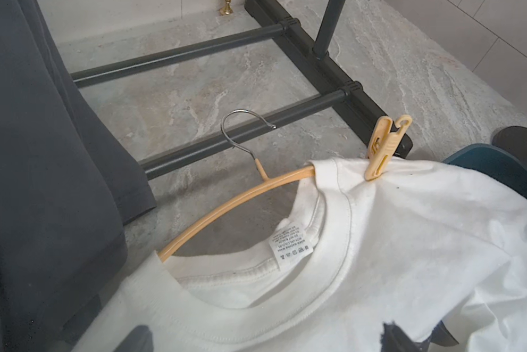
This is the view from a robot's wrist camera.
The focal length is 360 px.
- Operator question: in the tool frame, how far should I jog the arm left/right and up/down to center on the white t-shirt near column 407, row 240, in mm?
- Right 108 millimeters / down 110 millimeters
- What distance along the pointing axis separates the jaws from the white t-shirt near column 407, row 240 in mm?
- Roughly 151 millimeters
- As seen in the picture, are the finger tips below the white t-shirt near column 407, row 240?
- Yes
